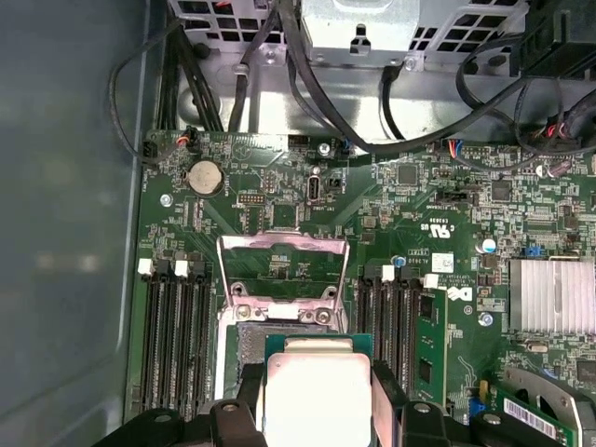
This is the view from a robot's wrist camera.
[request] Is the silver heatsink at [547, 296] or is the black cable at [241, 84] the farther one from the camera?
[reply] black cable
